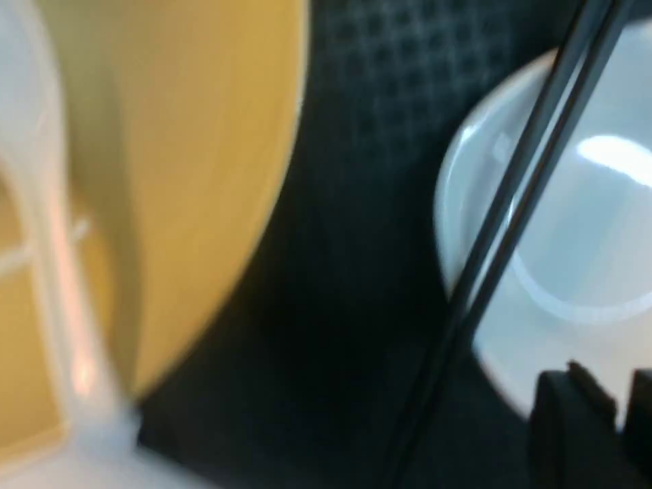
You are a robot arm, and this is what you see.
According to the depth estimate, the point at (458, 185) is 21.2cm from the camera.
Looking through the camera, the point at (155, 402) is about 25.5cm away.
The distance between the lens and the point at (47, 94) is 23.4cm.
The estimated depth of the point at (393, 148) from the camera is 23.8cm.
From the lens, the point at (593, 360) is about 23.3cm away.
